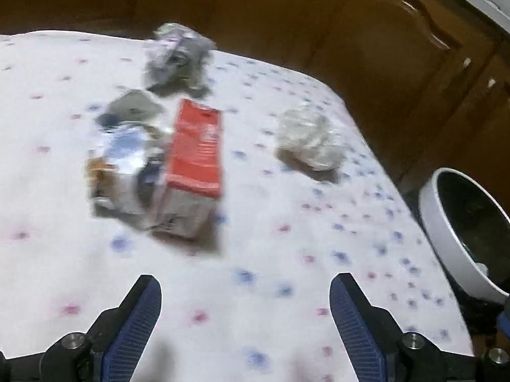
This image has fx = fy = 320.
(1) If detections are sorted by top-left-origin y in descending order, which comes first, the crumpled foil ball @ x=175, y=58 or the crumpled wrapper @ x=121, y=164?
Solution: The crumpled wrapper
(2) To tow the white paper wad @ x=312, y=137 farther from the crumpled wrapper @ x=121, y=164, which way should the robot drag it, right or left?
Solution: Right
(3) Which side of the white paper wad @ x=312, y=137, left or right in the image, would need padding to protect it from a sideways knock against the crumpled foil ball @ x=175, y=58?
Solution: Left
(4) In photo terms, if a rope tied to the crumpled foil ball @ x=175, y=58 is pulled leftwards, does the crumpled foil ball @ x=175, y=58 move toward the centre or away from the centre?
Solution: Away from the centre
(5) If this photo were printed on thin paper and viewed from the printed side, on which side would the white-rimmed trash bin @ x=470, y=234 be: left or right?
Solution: Right
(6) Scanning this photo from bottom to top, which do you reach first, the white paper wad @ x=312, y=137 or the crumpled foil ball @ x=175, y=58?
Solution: The white paper wad
